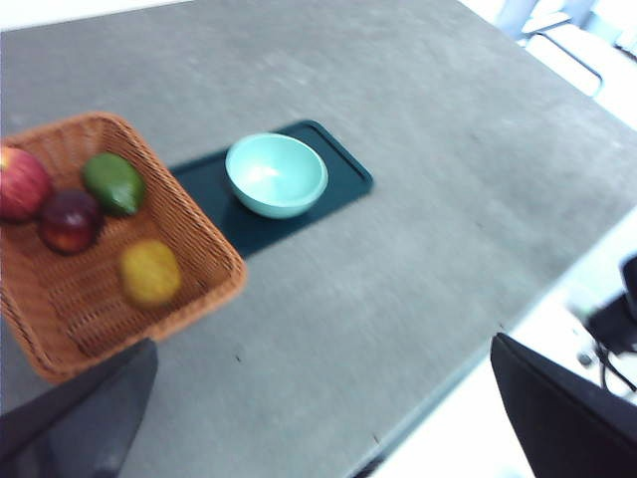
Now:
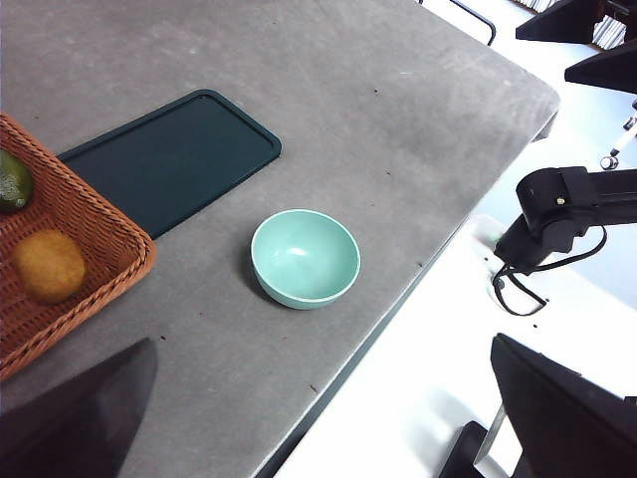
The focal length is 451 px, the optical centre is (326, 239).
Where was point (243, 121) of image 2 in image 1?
[339, 155]
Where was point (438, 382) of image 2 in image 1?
[507, 459]
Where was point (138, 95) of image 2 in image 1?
[247, 119]
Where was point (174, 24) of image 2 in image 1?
[288, 54]
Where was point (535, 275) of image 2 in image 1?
[629, 357]
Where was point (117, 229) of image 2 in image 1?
[214, 248]
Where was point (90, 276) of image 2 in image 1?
[182, 288]
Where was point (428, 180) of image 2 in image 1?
[520, 238]
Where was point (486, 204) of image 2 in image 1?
[580, 272]
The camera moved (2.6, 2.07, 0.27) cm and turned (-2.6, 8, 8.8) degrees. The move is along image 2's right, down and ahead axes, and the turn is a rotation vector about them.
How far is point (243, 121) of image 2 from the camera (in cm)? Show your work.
In image 1: (339, 155)
Lens distortion: small
With the camera's turn undone = (339, 155) rotated by (2.6, -8, -8.8) degrees = (261, 137)
Shift in x = 261 - 243 = 18 px
Pixels from centre = 261 - 326 = -65 px
Depth = (focal length · move right - pixels from centre · move ahead) / shift = (451 · 2.6 - (-65) · 0.27) / 18 = (1172.6 - (-17.55)) / 18 = 1190.15 / 18 = 66.1 cm
